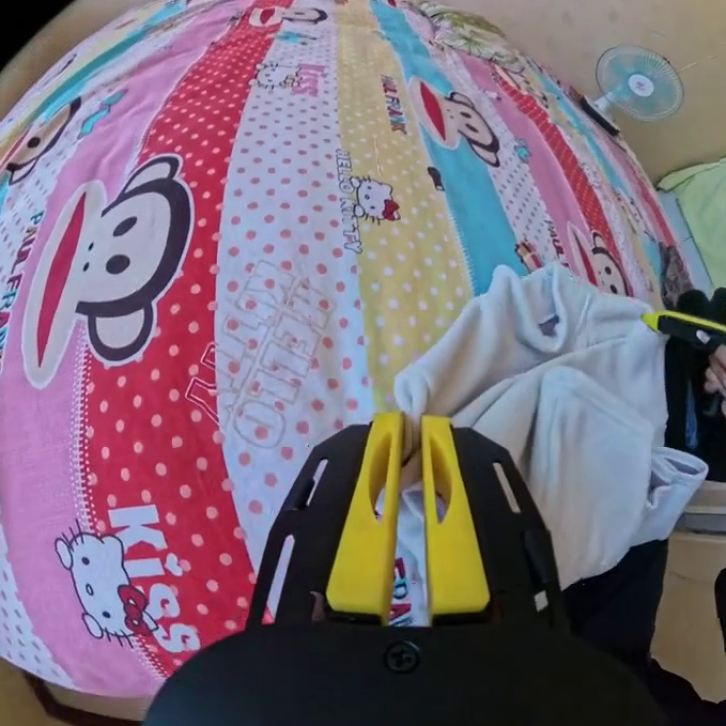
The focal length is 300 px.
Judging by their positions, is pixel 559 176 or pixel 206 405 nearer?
pixel 206 405

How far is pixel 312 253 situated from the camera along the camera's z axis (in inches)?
11.76

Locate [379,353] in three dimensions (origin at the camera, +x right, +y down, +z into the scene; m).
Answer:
(0.015, -0.009, 0.286)

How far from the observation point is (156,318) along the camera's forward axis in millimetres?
246

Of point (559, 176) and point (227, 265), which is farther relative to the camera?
point (559, 176)

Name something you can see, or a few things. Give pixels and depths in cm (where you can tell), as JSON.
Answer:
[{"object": "beige long sleeve", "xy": [583, 423]}, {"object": "fan", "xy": [638, 83]}, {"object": "bed", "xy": [166, 327], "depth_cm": 24.5}]

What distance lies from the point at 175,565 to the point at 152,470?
76 mm

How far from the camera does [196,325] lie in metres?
0.252

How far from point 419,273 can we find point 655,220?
1297 millimetres

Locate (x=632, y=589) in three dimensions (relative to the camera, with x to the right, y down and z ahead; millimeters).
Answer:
(554, 455, 331)

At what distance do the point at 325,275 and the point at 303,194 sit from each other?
0.368 feet

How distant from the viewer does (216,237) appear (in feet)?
0.917

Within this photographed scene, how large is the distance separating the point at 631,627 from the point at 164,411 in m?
0.856

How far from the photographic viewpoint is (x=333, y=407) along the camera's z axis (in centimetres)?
25.7

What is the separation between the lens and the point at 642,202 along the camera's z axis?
78.3 centimetres

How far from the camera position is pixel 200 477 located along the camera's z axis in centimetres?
21.2

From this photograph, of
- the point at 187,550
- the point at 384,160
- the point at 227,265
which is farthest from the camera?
the point at 384,160

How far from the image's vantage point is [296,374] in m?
0.259
